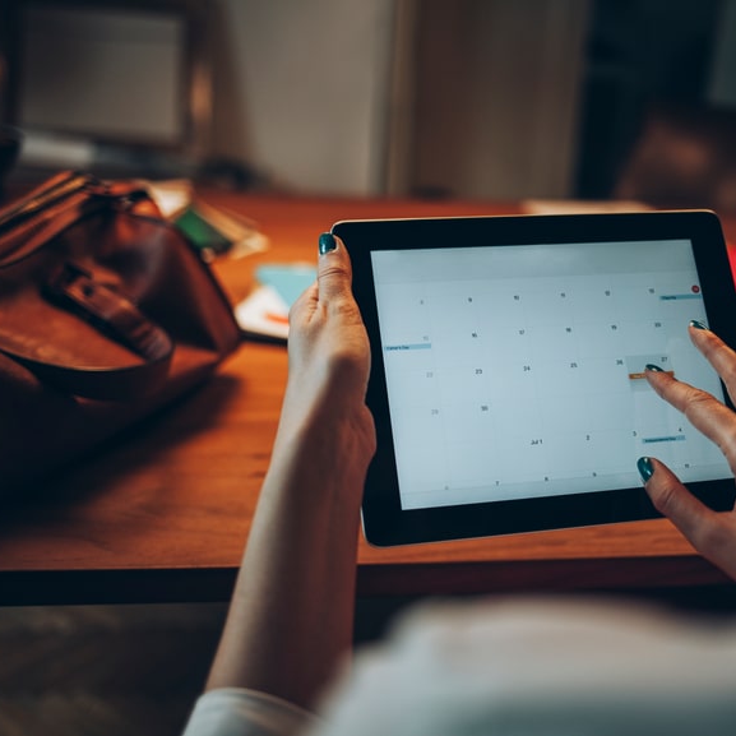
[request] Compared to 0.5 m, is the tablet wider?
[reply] no
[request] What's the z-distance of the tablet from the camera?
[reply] ~0.700 m
